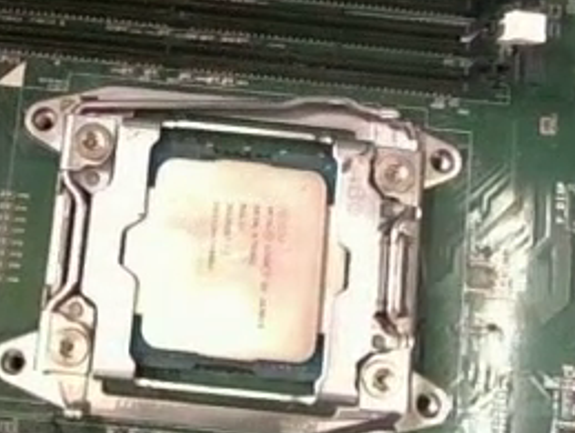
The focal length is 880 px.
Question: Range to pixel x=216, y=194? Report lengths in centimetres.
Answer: Maybe 20.0 cm.

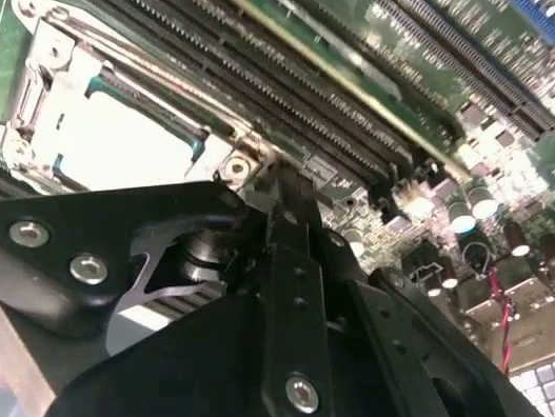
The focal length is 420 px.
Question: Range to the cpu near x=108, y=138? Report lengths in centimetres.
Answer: Maybe 14.4 cm.

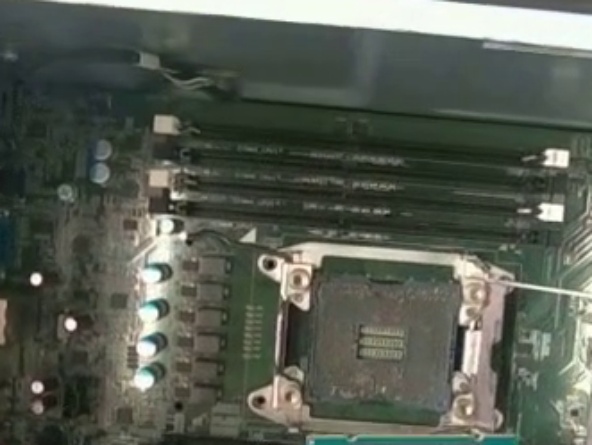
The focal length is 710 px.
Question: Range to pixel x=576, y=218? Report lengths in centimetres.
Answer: Maybe 27.8 cm.

